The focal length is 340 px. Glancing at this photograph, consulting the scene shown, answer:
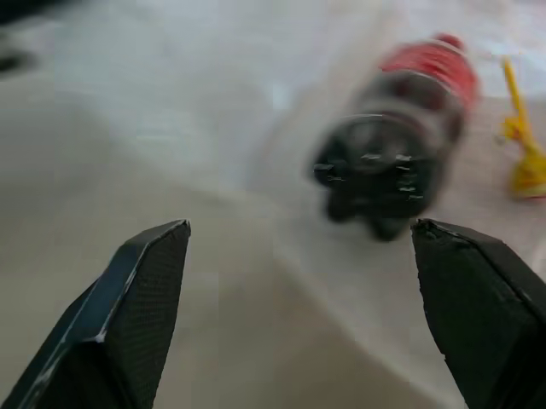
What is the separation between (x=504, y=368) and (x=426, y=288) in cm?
3.1

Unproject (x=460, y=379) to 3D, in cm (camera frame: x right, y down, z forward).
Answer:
(4.2, 3.8, 7.3)

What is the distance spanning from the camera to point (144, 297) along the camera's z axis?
67mm

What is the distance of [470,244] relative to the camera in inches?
2.82

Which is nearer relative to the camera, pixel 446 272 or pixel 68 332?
pixel 68 332

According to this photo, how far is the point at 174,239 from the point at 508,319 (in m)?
0.074

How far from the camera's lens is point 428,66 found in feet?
0.471

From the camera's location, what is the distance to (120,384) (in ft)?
0.192

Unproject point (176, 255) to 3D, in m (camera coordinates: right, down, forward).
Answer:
(-0.025, 0.013, 0.089)

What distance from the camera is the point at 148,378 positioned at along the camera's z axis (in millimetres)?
67

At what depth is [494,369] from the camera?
6.3cm

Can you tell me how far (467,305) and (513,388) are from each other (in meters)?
0.016

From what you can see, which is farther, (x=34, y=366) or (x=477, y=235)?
(x=477, y=235)

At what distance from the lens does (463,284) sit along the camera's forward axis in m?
0.071

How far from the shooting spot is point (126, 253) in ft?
0.229

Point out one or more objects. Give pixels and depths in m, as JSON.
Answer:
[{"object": "bottle", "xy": [392, 162], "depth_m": 0.113}]
